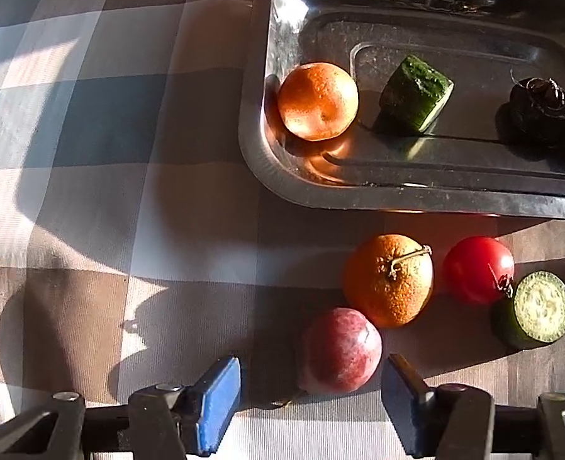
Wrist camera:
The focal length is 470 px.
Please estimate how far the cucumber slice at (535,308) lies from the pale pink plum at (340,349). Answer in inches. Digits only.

3.7

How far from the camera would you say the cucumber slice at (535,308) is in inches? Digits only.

7.6

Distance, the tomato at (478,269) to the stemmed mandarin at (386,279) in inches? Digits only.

1.8

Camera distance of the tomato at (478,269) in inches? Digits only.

7.9

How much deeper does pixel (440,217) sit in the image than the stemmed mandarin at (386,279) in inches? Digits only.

1.6

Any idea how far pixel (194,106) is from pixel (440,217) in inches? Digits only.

5.9

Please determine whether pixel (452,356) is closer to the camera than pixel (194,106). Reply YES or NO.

YES.

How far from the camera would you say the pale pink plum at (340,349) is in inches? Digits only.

7.2

